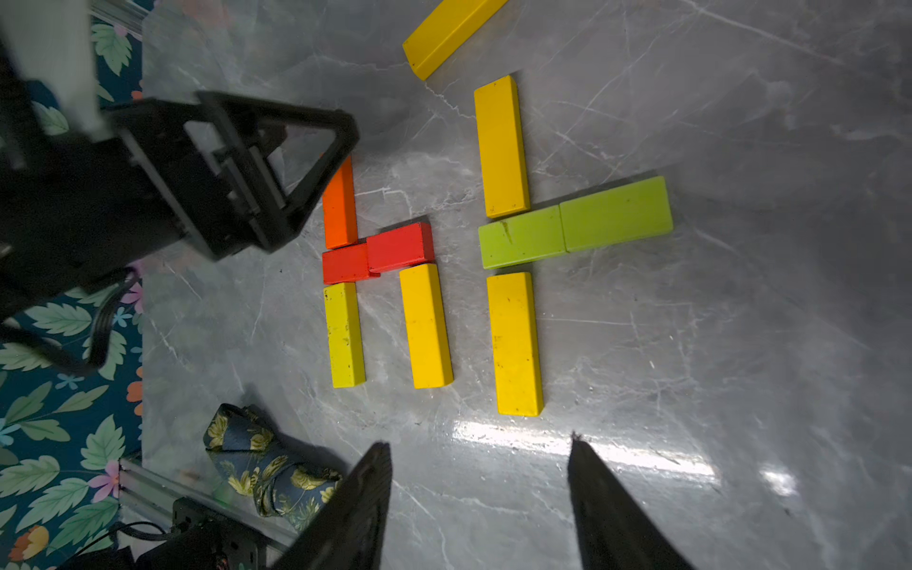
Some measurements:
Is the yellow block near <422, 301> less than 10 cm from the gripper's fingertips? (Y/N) N
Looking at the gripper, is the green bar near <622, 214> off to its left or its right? right
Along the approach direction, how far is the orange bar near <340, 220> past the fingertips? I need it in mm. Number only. 226
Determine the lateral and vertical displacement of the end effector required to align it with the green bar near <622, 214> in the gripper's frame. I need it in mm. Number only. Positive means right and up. [89, 34]
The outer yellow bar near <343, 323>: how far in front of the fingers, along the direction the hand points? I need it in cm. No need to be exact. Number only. 18
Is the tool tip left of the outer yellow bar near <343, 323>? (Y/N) N
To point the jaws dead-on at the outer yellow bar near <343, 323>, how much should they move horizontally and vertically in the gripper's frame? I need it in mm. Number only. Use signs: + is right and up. [-118, -79]
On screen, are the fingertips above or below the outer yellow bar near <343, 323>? below
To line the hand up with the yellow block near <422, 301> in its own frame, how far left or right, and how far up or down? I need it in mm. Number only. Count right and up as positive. [-38, -41]
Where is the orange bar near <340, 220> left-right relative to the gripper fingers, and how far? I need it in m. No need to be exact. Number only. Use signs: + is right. -0.12
